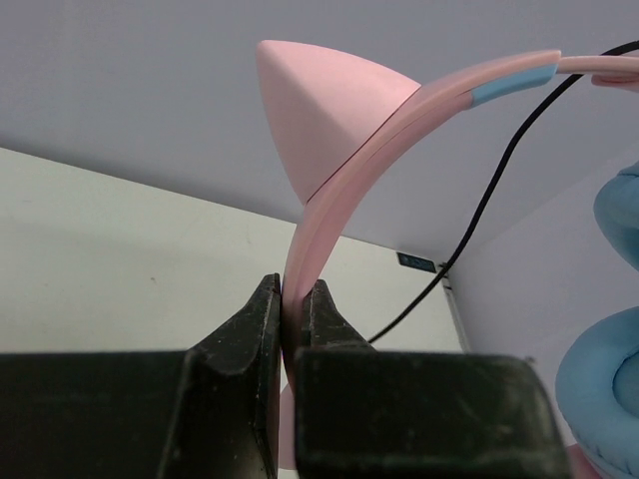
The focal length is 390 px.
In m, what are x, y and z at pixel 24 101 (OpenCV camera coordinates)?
(-0.379, -0.187, 0.510)

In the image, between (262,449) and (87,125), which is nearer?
(262,449)

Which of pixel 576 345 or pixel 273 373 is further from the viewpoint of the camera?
pixel 576 345

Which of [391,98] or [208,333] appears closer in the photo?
[391,98]

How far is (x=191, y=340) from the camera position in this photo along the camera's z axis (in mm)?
527

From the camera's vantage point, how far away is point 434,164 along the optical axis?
653mm

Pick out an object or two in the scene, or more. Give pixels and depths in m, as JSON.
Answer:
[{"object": "ear cup", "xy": [609, 389], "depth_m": 0.153}, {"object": "cat ear", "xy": [319, 110], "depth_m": 0.110}, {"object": "pink headband", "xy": [329, 215], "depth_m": 0.114}]

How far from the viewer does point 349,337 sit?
0.289 ft

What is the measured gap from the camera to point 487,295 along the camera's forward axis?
851 millimetres

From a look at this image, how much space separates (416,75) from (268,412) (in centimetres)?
53.1

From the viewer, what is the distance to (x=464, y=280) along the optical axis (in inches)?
36.11

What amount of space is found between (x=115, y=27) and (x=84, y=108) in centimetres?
13.3

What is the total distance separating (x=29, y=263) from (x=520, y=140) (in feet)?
2.386

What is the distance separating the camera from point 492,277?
2.792ft

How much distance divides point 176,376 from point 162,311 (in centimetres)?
53.3

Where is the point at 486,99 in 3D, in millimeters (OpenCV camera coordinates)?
(47, -39, 105)

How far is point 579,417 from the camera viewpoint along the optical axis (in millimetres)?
154

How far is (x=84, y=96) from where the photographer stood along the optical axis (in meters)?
0.511
